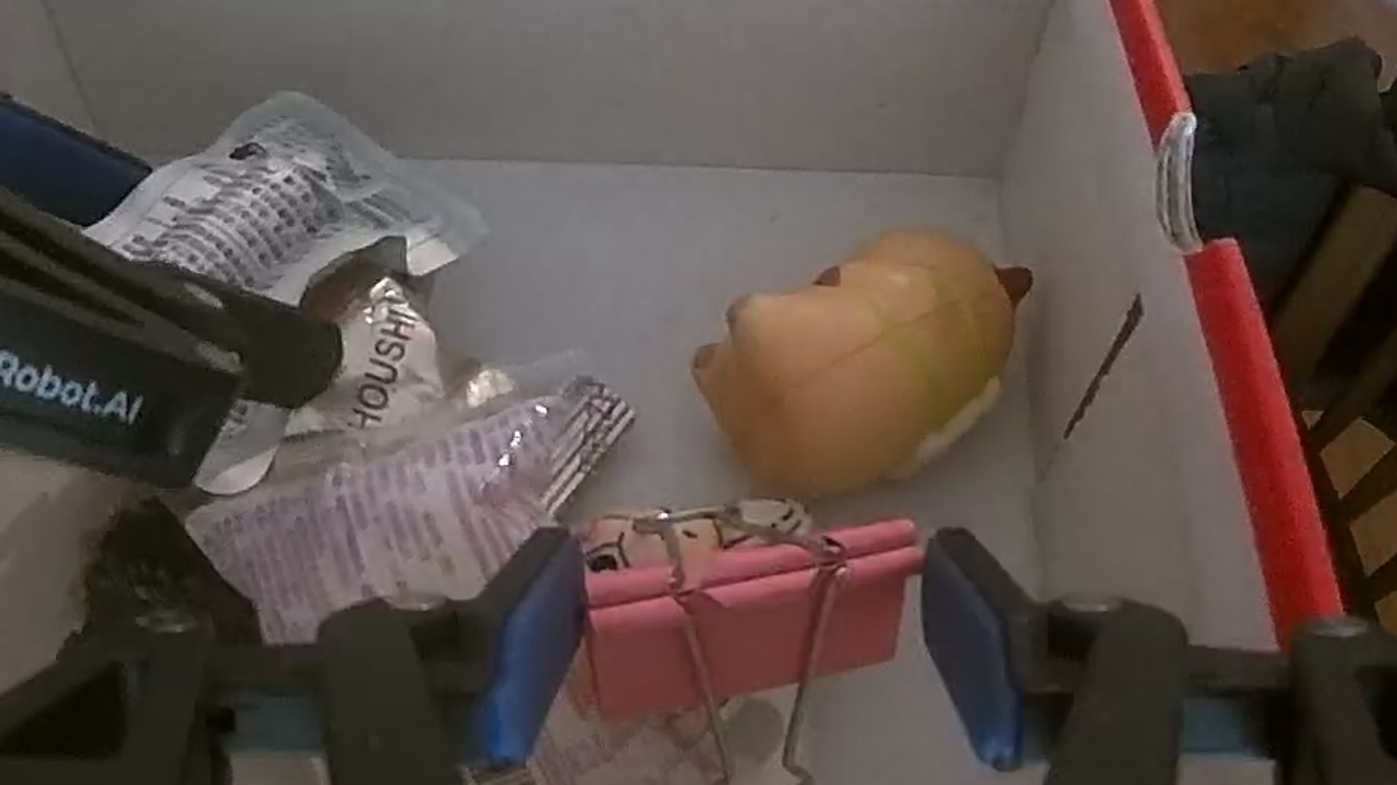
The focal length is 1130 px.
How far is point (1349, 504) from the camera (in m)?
0.61
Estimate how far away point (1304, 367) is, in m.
0.64
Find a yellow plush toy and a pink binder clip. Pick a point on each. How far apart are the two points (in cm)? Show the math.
Yellow plush toy: at (844, 379), depth ≈ 22.4 cm
Pink binder clip: at (703, 631), depth ≈ 15.0 cm
Offset in the image plane ≈ 3.8 cm
Depth offset = 22.4 - 15.0 = 7.4 cm
Distance = √(offset in the image plane² + depth offset²) = √(3.8² + 7.4²) = 8.3 cm
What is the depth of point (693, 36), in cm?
28.1
